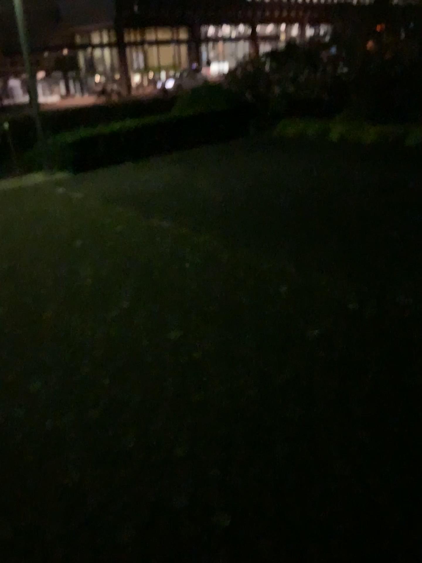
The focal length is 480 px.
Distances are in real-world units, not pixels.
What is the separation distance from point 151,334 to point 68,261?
166 centimetres

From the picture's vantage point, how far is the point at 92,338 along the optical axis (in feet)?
10.4

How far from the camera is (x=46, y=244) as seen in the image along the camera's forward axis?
4977mm

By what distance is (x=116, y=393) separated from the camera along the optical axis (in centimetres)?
265

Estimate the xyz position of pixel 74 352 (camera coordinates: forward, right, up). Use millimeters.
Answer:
(3051, -866, -490)

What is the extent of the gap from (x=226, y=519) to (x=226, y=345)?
122 centimetres

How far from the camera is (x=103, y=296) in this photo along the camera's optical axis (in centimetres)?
372

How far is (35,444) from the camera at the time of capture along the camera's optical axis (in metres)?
2.34

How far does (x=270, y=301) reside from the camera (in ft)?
11.4

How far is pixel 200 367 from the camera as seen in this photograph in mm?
2816

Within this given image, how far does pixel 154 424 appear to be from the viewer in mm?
2414

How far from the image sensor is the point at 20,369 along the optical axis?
292 cm

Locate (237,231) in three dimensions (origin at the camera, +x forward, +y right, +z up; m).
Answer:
(4.90, 0.28, 0.46)

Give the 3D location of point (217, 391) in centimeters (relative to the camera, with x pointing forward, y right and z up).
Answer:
(261, 4, -64)

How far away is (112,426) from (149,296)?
4.57 feet
